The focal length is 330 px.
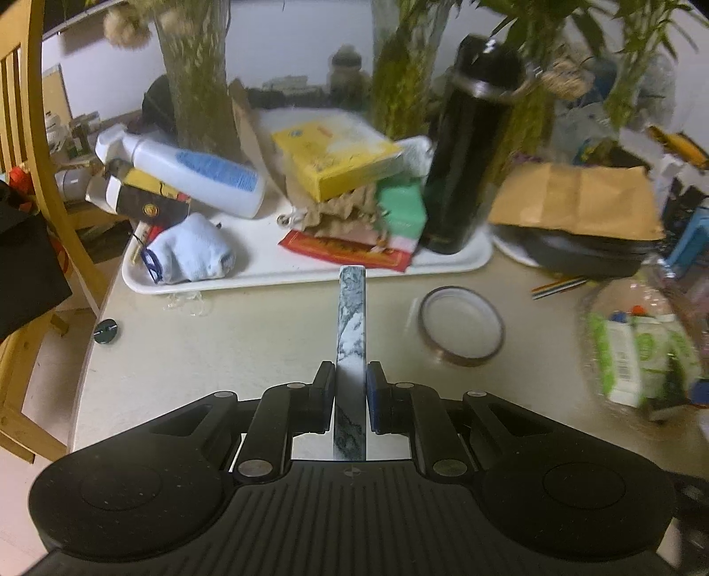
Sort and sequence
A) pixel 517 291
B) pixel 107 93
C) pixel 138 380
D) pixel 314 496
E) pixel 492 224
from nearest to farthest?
1. pixel 314 496
2. pixel 138 380
3. pixel 517 291
4. pixel 492 224
5. pixel 107 93

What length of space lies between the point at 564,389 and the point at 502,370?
0.245 ft

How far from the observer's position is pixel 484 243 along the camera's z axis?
36.7 centimetres

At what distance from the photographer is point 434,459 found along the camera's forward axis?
0.061 metres

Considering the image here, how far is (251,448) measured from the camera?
0.065m

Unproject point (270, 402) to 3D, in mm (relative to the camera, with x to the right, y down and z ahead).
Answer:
(-24, 32, 92)

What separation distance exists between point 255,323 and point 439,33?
1.216 ft

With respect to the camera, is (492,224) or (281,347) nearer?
(281,347)

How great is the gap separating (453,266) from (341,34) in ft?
2.270

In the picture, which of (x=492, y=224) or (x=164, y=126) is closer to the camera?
(x=492, y=224)

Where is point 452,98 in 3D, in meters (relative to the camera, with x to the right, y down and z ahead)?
(0.089, -0.176, 0.247)

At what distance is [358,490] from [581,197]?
37.4 centimetres

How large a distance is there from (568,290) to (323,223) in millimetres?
310

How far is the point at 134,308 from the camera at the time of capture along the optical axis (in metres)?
0.292

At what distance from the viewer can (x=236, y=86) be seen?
36.2 cm

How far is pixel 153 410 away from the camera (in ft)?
0.755

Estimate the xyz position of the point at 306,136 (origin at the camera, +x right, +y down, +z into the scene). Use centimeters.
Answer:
(-4.7, -16.6, 31.5)

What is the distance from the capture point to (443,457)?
61mm

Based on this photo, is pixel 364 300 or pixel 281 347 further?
pixel 281 347

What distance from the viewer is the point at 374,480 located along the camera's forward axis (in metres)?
0.057

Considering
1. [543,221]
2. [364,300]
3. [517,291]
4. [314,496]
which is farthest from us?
[517,291]

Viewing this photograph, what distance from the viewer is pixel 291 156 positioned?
29.3 centimetres

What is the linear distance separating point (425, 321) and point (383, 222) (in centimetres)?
10.3
